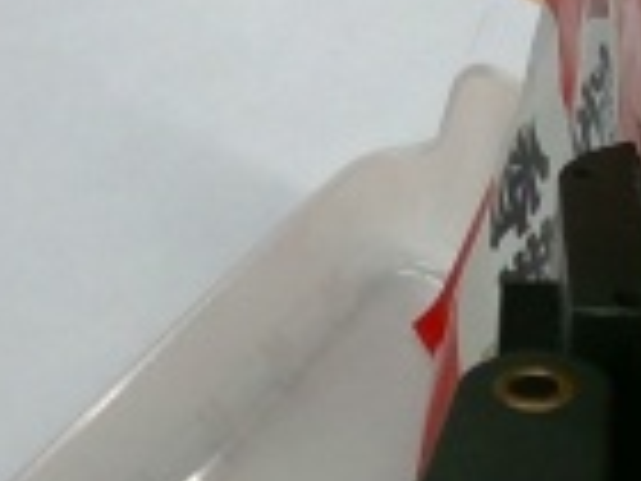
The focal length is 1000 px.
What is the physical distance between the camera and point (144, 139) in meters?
0.352

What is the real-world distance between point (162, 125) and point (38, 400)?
100 millimetres

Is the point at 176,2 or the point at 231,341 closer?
the point at 231,341

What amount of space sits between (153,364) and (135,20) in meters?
0.171

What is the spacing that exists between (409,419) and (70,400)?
0.308 feet

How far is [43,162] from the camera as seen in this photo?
34.9cm

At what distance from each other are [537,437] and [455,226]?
0.231 m

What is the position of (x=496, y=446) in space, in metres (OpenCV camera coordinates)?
(0.012, 0.014, 0.066)

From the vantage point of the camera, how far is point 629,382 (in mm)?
77

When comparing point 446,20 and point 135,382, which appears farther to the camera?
point 446,20

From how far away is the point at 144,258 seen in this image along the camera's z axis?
327 millimetres

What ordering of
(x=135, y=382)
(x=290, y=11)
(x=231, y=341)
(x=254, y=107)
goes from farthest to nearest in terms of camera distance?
(x=290, y=11) > (x=254, y=107) > (x=231, y=341) > (x=135, y=382)

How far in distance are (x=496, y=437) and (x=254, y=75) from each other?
1.014ft

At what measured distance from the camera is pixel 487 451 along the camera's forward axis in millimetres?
66

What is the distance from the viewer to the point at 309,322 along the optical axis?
299 millimetres

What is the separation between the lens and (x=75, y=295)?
1.058 ft

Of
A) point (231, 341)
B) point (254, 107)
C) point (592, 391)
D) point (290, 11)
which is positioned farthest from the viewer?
point (290, 11)

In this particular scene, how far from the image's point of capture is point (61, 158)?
0.349 meters

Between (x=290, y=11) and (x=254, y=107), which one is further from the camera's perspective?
(x=290, y=11)

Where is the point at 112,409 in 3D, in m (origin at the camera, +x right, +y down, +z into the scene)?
(-0.045, 0.038, 0.249)

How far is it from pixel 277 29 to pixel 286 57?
0.56 inches

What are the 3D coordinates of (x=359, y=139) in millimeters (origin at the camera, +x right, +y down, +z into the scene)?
(14, -35, 348)

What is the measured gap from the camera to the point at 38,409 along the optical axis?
30.4 cm
